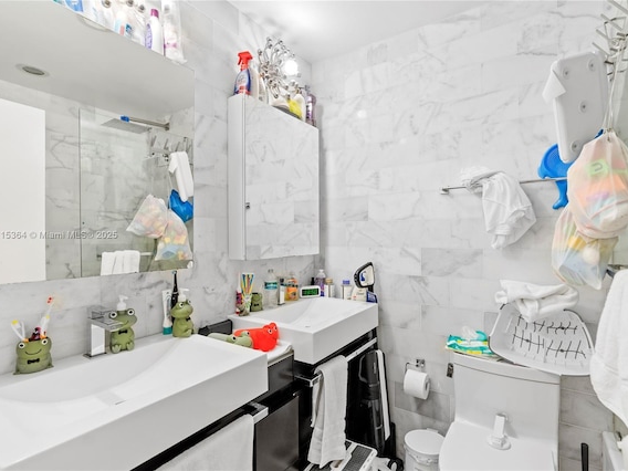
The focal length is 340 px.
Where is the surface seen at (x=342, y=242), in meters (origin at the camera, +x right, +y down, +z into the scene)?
(0.19, 0.05, 2.20)

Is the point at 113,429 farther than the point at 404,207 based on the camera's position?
No

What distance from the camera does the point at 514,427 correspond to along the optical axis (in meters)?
1.41

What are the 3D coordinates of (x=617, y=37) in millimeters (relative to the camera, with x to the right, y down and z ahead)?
(1032, -674, 1097)

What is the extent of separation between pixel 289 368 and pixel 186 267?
62cm

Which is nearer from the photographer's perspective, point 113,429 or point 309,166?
point 113,429

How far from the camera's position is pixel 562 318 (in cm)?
146

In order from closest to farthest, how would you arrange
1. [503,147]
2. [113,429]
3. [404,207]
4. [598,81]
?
1. [113,429]
2. [598,81]
3. [503,147]
4. [404,207]

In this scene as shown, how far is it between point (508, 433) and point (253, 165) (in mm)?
1708

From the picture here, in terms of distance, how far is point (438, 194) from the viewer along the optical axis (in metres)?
1.82

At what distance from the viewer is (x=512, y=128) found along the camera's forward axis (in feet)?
5.30

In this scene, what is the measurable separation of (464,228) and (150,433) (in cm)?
158

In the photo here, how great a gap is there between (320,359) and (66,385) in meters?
0.88

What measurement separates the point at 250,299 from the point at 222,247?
30 cm

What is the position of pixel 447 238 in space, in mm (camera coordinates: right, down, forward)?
(723, 15, 1792)

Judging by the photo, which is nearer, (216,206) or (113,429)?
(113,429)

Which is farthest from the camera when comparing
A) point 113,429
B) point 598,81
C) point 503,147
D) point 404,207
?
point 404,207

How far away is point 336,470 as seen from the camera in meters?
1.64

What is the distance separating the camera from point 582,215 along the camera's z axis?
3.29 feet

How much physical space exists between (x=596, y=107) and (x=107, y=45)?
172 cm

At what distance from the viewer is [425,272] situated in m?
1.87

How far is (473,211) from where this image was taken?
1.71 m

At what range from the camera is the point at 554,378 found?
52.8 inches
